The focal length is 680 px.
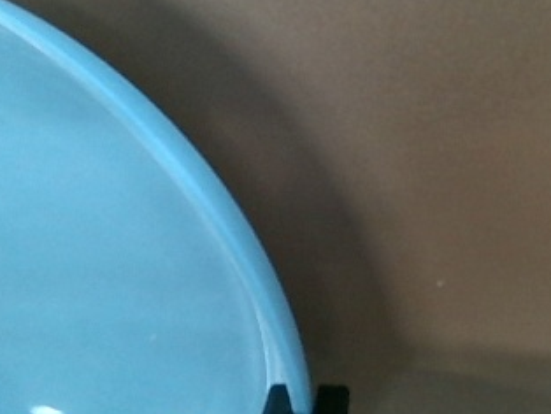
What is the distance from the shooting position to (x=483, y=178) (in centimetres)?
13.2

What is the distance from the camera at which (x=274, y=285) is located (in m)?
0.139

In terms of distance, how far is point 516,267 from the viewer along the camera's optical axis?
13.7cm

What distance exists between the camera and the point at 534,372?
146mm

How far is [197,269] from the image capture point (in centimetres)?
16.9

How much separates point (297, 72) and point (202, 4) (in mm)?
27

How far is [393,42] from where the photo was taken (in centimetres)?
13.0

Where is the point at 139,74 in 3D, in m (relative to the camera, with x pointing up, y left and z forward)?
(0.033, 0.033, 0.170)

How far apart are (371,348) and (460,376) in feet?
0.076

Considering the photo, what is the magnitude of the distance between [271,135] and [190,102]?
0.075ft

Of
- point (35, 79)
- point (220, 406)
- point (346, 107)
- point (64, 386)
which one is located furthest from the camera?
point (64, 386)

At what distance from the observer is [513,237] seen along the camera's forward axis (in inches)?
5.29

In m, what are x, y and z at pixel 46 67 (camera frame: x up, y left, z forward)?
(0.031, 0.051, 0.158)

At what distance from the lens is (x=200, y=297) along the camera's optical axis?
17.3 centimetres

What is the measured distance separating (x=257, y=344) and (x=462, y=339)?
0.165 feet

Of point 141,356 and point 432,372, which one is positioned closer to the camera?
point 432,372

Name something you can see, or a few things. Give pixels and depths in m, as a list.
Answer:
- blue plate (20, 285): 0.205 m

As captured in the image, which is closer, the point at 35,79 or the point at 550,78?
the point at 550,78
